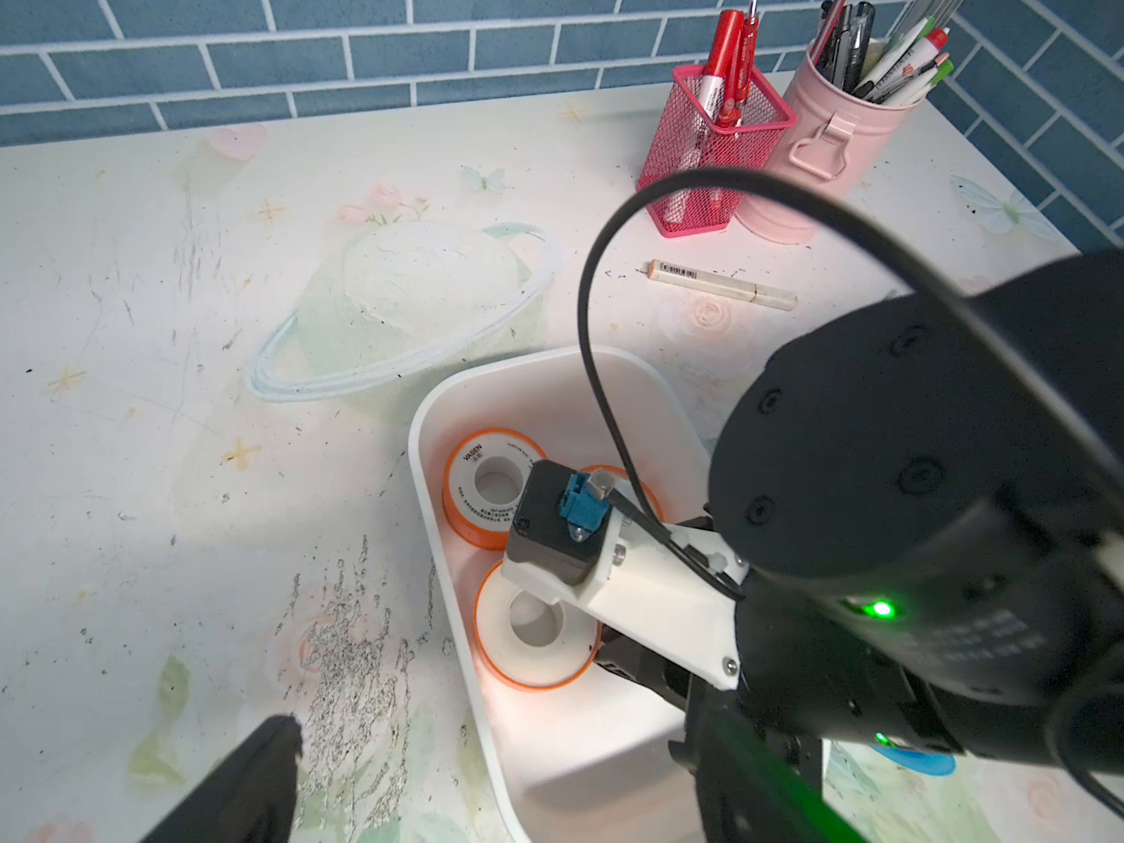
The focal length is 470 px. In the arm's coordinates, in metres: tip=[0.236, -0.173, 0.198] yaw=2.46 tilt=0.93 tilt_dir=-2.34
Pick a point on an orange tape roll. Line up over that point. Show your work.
Orange tape roll: at (493, 458)
Where the gripper would land: (454, 705)
Gap right in the image ≈ 0.019 m
Gap up in the image ≈ 0.132 m
Image right, in the arm's axes = (cos(yaw), sin(yaw)) = (cos(2.46), sin(2.46)) = (-0.777, 0.630)
Image up, in the arm's axes = (-sin(yaw), cos(yaw)) = (-0.630, -0.777)
Move = gap right * image right + gap up * image up = 0.019 * (-0.777, 0.630) + 0.132 * (-0.630, -0.777) = (-0.098, -0.091) m
Goal = tip + move = (0.236, -0.173) + (-0.098, -0.091) = (0.138, -0.264) m
Distance to move = sqrt((-0.098)^2 + (-0.091)^2) = 0.134 m
Lined up before moving (within 0.02 m)? 0.134 >= 0.02, so no
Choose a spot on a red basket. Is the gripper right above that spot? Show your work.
Red basket: at (690, 142)
Where the gripper would land: (454, 705)
Gap right in the image ≈ 0.176 m
Gap up in the image ≈ 0.388 m
Image right, in the arm's axes = (cos(yaw), sin(yaw)) = (cos(2.46), sin(2.46)) = (-0.777, 0.630)
Image up, in the arm's axes = (-sin(yaw), cos(yaw)) = (-0.630, -0.777)
Move = gap right * image right + gap up * image up = 0.176 * (-0.777, 0.630) + 0.388 * (-0.630, -0.777) = (-0.381, -0.191) m
Goal = tip + move = (0.236, -0.173) + (-0.381, -0.191) = (-0.145, -0.364) m
Distance to move = sqrt((-0.381)^2 + (-0.191)^2) = 0.426 m
Lined up (within 0.02 m)? 0.426 >= 0.02, so no
